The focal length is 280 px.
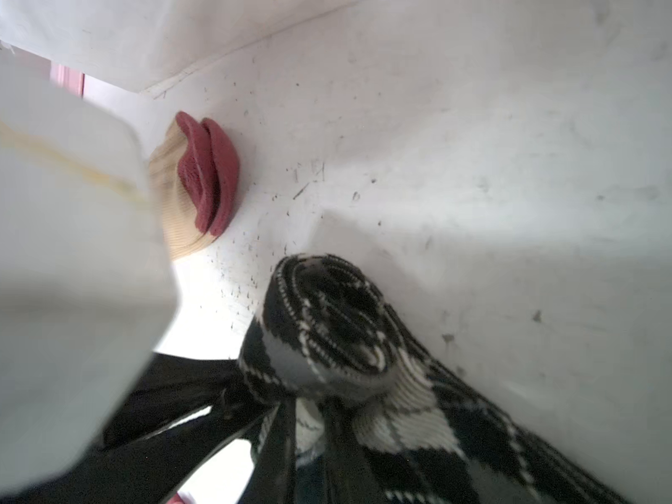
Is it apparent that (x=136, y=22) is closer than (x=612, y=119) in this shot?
No

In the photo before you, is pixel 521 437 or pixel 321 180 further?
pixel 321 180

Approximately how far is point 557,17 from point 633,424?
0.099 meters

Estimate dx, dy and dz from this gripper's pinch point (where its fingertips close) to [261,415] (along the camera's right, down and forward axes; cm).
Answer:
(-1.8, 0.7, 0.8)

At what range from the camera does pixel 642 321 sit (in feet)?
0.241

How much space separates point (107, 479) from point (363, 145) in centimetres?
12.2

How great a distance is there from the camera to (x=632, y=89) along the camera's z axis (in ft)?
0.244

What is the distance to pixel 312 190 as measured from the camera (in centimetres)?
13.0

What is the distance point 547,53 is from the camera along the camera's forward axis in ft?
0.273

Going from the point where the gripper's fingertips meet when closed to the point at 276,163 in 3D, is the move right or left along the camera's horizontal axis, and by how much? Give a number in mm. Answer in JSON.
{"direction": "left", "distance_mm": 21}

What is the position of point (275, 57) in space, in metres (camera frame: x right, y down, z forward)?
(-0.033, -0.097, 0.147)

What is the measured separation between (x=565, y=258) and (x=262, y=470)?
0.090 meters

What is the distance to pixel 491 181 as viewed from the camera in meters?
0.090

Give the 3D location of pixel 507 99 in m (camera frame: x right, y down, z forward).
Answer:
(0.050, -0.042, 0.088)

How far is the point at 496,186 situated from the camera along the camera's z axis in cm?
8.9

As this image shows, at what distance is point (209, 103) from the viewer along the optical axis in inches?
7.31

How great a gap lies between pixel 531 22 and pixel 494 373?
0.096 meters

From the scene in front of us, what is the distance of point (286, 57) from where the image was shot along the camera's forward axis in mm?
142

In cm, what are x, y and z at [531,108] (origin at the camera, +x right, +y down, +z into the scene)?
(5.4, -3.8, 8.5)

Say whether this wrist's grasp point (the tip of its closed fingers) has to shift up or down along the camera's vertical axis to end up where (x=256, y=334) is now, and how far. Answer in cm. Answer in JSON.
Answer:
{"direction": "up", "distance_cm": 2.4}

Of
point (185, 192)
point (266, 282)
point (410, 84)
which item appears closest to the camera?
point (410, 84)

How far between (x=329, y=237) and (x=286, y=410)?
0.215 feet

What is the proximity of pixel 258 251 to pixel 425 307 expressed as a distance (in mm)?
91

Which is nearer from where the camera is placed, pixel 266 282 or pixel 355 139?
pixel 355 139

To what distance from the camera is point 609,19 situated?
0.077 m

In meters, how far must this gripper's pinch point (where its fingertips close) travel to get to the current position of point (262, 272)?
0.074

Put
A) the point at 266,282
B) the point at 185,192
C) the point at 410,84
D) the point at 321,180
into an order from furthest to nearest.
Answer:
the point at 185,192, the point at 266,282, the point at 321,180, the point at 410,84
